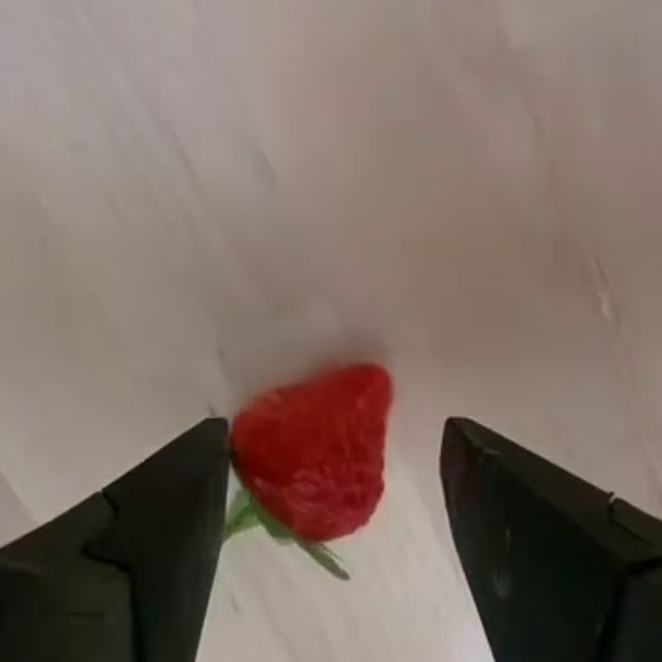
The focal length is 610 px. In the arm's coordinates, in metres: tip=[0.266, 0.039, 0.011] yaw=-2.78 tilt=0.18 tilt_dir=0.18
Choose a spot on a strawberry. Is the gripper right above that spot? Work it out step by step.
Strawberry: pixel (315, 452)
Where the gripper would land: (344, 427)
Offset right in the picture ~ -0.005 m
Offset up in the picture ~ -0.005 m
Picture right, in the arm's axes = (cos(yaw), sin(yaw)) = (cos(-2.78), sin(-2.78)) = (-0.935, -0.354)
Picture up, in the arm's axes = (-sin(yaw), cos(yaw)) = (0.354, -0.935)
Move = offset right * picture right + offset up * picture up = -0.005 * (-0.935, -0.354) + (-0.005) * (0.354, -0.935) = (0.003, 0.006) m
Goal = tip + move = (0.266, 0.039) + (0.003, 0.006) = (0.269, 0.045) m
Length of the move = sqrt(0.003**2 + 0.006**2) = 0.007 m
Lined up (within 0.02 m)? 0.007 < 0.02, so yes
